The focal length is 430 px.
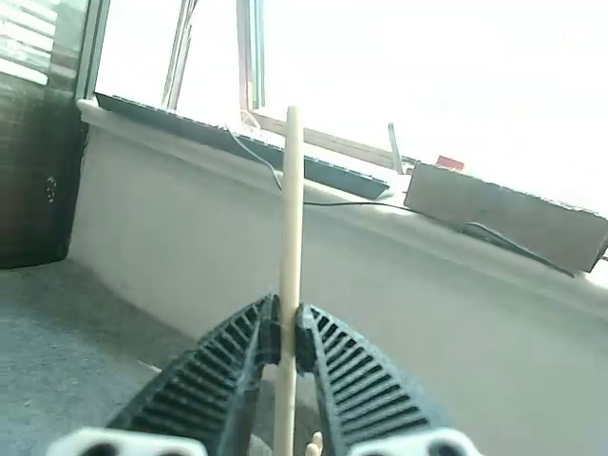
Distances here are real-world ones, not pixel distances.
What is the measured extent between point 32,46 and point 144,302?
0.383 metres

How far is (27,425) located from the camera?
0.397m

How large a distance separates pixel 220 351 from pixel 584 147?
0.719 metres

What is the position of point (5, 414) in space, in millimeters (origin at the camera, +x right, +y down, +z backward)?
(-291, 175, -399)

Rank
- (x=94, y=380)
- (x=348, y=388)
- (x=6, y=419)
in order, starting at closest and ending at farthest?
(x=348, y=388) < (x=6, y=419) < (x=94, y=380)

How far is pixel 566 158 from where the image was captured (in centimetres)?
66.9

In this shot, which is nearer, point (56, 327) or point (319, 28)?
point (56, 327)

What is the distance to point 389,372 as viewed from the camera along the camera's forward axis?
0.304ft

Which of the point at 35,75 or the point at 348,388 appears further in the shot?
the point at 35,75

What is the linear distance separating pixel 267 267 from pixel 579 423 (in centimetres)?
36.8

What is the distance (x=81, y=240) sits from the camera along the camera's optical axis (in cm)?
72.1

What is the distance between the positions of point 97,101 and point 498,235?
0.546 meters

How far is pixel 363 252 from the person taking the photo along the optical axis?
1.597 ft

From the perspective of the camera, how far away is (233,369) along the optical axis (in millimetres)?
95

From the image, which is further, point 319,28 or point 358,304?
point 319,28

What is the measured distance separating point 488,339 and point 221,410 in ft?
1.339

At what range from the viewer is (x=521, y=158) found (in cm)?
70.0

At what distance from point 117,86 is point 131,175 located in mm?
142

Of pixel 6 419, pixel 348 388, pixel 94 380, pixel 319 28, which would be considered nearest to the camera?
pixel 348 388

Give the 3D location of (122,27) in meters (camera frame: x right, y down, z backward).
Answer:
(-0.281, -0.294, -0.628)

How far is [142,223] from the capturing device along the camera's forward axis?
0.645 m

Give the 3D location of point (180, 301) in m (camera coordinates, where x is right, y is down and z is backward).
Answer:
(-0.196, 0.108, -0.628)

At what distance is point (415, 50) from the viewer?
0.703m
